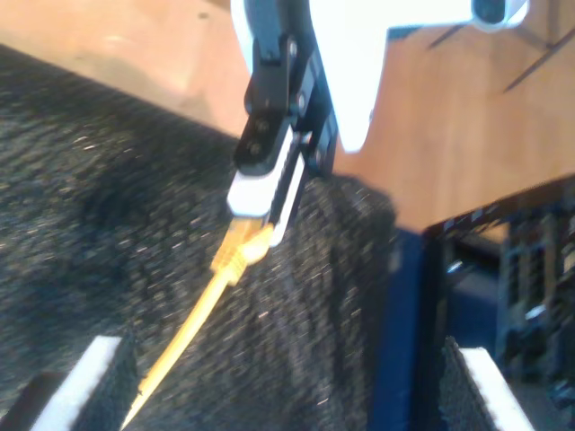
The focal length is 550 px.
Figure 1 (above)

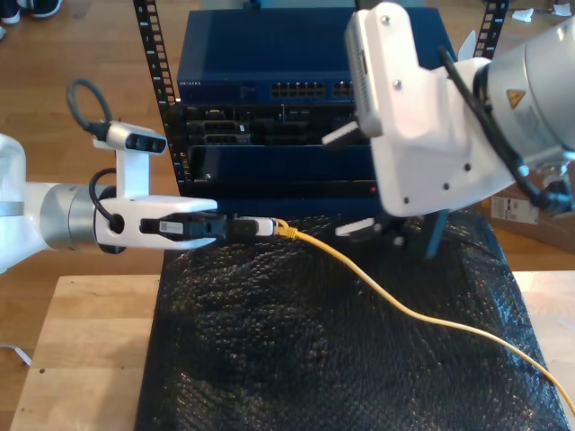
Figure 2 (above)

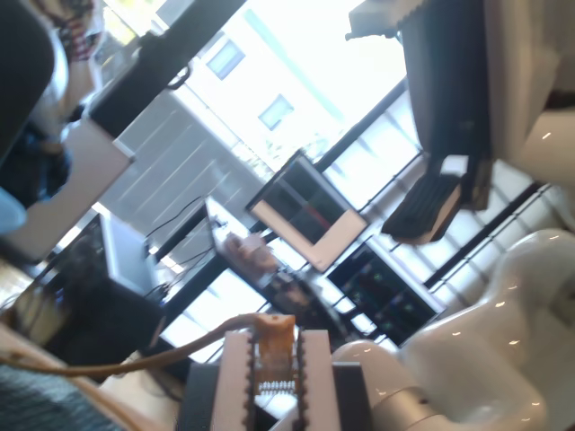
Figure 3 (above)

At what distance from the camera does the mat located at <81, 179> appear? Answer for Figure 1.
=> 18.1 inches
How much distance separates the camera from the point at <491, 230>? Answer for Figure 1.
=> 25.8 inches
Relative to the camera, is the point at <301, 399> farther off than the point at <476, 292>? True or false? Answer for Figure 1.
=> false
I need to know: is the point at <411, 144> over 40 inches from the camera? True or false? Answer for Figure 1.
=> true
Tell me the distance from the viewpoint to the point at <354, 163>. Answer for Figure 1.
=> 57.0 inches
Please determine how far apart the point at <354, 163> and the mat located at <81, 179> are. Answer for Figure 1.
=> 41.3 inches
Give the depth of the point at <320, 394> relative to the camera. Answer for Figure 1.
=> 20.9 inches
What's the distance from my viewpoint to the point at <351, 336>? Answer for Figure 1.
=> 22.1 inches
